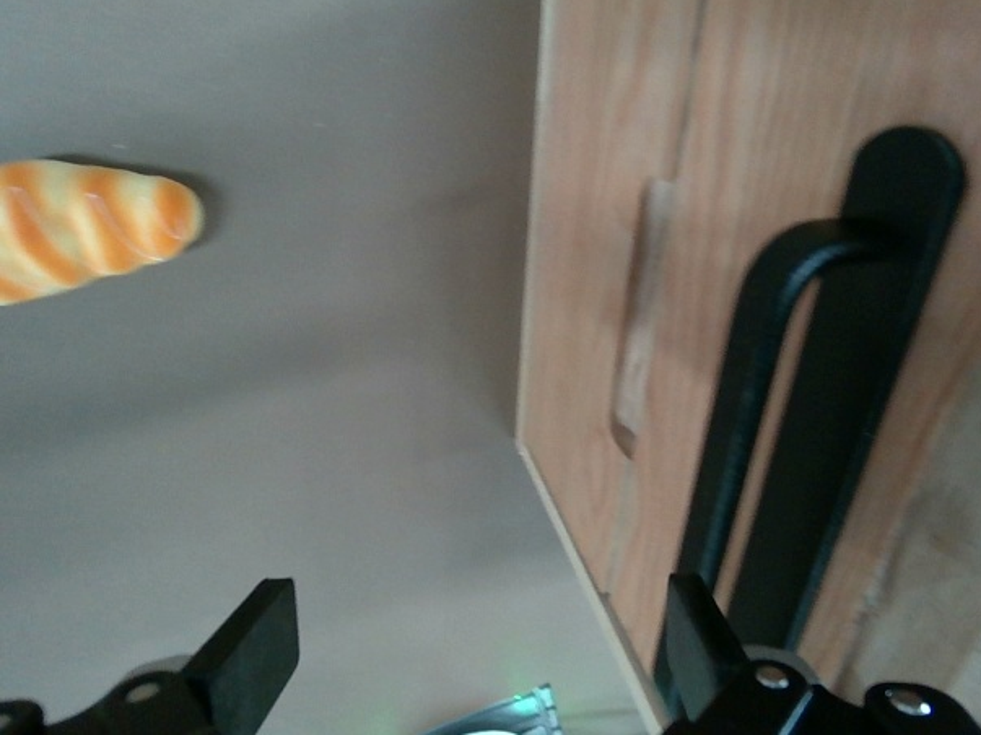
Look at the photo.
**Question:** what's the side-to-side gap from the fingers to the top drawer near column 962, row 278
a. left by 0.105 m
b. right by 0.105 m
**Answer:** b

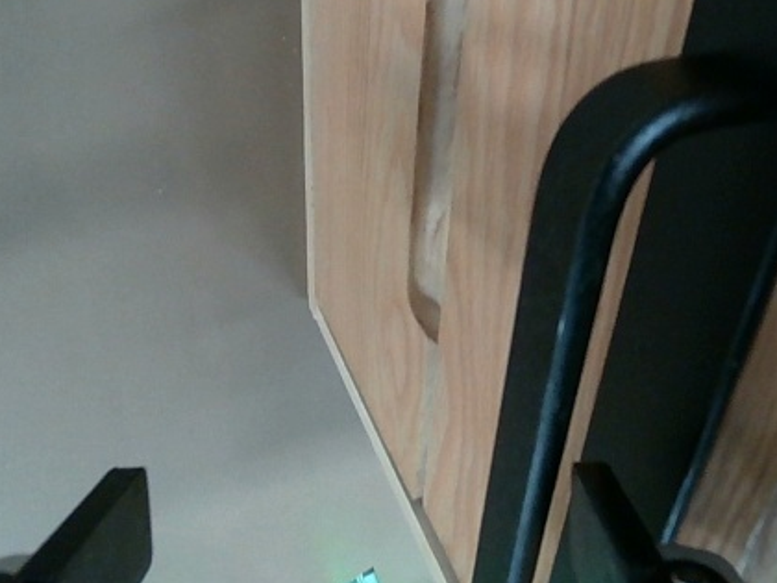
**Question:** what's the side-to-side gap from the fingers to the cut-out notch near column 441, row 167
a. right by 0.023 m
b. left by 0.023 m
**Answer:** a

